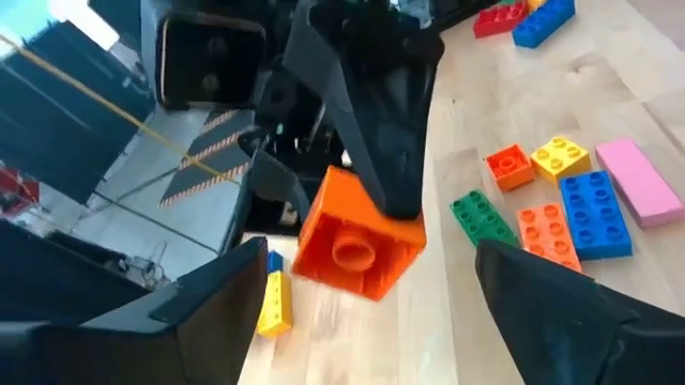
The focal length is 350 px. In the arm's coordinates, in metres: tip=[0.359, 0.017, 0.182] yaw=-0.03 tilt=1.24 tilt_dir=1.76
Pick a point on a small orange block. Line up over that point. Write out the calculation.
Small orange block: at (360, 246)
Going straight down, the gripper lands at: (377, 256)
Gap right in the picture ≈ -0.001 m
Gap up in the picture ≈ -0.002 m
Picture right, in the arm's axes = (cos(yaw), sin(yaw)) = (cos(-0.03), sin(-0.03)) = (1.000, -0.030)
Picture up, in the arm's axes = (-sin(yaw), cos(yaw)) = (0.030, 1.000)
Move = gap right × picture right + gap up × picture up = -0.001 × (1.000, -0.030) + (-0.002) × (0.030, 1.000) = (-0.001, -0.002) m
New position = tip + move = (0.359, 0.017) + (-0.001, -0.002) = (0.358, 0.015) m
Distance to move = √((-0.001)² + (-0.002)²) = 0.002 m
Already lined up (within 0.02 m)? 0.002 < 0.02, so yes
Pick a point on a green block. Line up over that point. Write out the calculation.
Green block: at (478, 218)
Going straight down, the gripper lands at: (377, 256)
Gap right in the picture ≈ 0.019 m
Gap up in the picture ≈ 0.139 m
Picture right, in the arm's axes = (cos(yaw), sin(yaw)) = (cos(-0.03), sin(-0.03)) = (1.000, -0.030)
Picture up, in the arm's axes = (-sin(yaw), cos(yaw)) = (0.030, 1.000)
Move = gap right × picture right + gap up × picture up = 0.019 × (1.000, -0.030) + 0.139 × (0.030, 1.000) = (0.023, 0.138) m
New position = tip + move = (0.359, 0.017) + (0.023, 0.138) = (0.382, 0.155) m
Distance to move = √(0.023² + 0.138²) = 0.140 m
Already lined up (within 0.02 m)? 0.140 ≥ 0.02, so no
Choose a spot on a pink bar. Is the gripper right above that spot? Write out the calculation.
Pink bar: at (645, 191)
Going straight down, the gripper lands at: (377, 256)
Gap right in the picture ≈ 0.130 m
Gap up in the picture ≈ 0.113 m
Picture right, in the arm's axes = (cos(yaw), sin(yaw)) = (cos(-0.03), sin(-0.03)) = (1.000, -0.030)
Picture up, in the arm's axes = (-sin(yaw), cos(yaw)) = (0.030, 1.000)
Move = gap right × picture right + gap up × picture up = 0.130 × (1.000, -0.030) + 0.113 × (0.030, 1.000) = (0.133, 0.109) m
New position = tip + move = (0.359, 0.017) + (0.133, 0.109) = (0.492, 0.126) m
Distance to move = √(0.133² + 0.109²) = 0.172 m
Lined up (within 0.02 m)? 0.172 ≥ 0.02, so no
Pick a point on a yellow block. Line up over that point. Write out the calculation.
Yellow block: at (274, 324)
Going straight down, the gripper lands at: (377, 256)
Gap right in the picture ≈ -0.204 m
Gap up in the picture ≈ 0.103 m, ignoring height (the point only appears below the landing spot because of the viewpoint)
Picture right, in the arm's axes = (cos(yaw), sin(yaw)) = (cos(-0.03), sin(-0.03)) = (1.000, -0.030)
Picture up, in the arm's axes = (-sin(yaw), cos(yaw)) = (0.030, 1.000)
Move = gap right × picture right + gap up × picture up = -0.204 × (1.000, -0.030) + 0.103 × (0.030, 1.000) = (-0.201, 0.109) m
New position = tip + move = (0.359, 0.017) + (-0.201, 0.109) = (0.158, 0.126) m
Distance to move = √((-0.201)² + 0.109²) = 0.229 m
Already lined up (within 0.02 m)? 0.229 ≥ 0.02, so no
